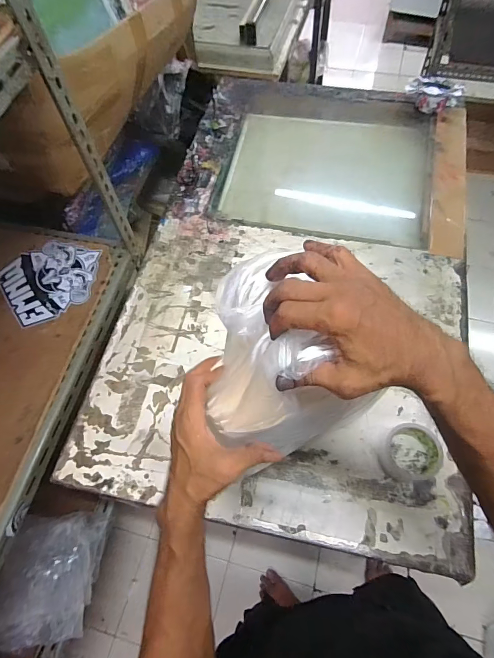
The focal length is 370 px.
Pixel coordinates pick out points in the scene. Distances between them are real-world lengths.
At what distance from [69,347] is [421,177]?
35.31 inches

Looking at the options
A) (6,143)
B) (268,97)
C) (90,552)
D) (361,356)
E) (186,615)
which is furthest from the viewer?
(268,97)

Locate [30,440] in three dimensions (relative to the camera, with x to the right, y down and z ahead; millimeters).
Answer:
(-372, 196, 633)

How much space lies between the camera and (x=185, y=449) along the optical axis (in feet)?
1.197

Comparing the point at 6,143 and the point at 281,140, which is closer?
the point at 6,143

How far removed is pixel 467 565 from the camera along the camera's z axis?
21.17 inches

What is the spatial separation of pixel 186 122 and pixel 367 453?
43.80 inches

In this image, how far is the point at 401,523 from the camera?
570 millimetres

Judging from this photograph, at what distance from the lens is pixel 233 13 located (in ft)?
4.382

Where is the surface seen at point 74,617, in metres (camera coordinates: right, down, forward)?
(-0.367, 0.619, 0.750)

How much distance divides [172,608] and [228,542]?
1052 millimetres

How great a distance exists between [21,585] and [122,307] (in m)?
0.632

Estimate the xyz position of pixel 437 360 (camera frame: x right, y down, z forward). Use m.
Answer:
(0.146, 0.026, 0.280)

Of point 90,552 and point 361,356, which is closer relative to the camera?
point 361,356

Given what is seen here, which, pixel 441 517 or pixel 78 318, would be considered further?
pixel 78 318

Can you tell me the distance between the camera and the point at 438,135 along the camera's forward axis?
39.60 inches

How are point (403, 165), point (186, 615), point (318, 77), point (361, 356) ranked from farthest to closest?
1. point (318, 77)
2. point (403, 165)
3. point (186, 615)
4. point (361, 356)

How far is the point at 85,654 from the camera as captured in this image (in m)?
1.111

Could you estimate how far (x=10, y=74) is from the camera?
49.0cm

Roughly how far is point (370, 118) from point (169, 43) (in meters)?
0.569

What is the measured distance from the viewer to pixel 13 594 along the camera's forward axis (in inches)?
29.79

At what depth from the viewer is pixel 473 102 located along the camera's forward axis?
222.2 cm

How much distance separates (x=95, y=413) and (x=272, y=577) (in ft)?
2.952
